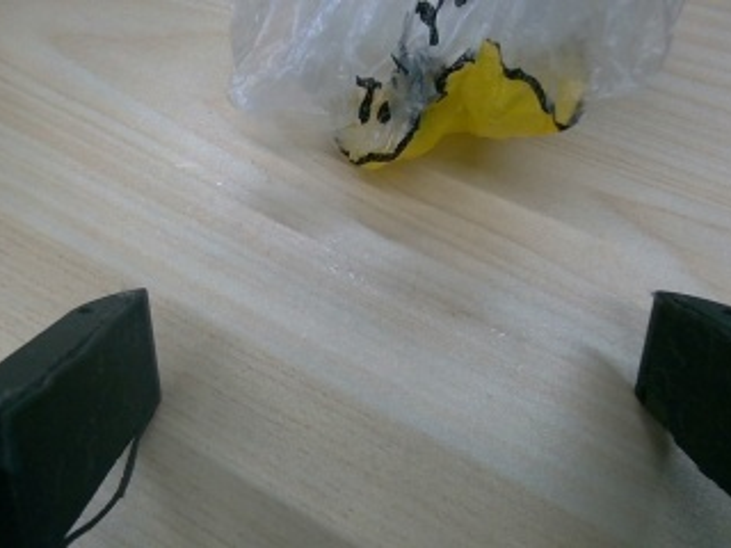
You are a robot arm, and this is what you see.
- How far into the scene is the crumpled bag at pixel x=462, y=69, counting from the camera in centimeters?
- 9.2 centimeters
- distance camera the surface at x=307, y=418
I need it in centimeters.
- 9.5 centimeters
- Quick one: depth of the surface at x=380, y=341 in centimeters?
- 10.2 centimeters
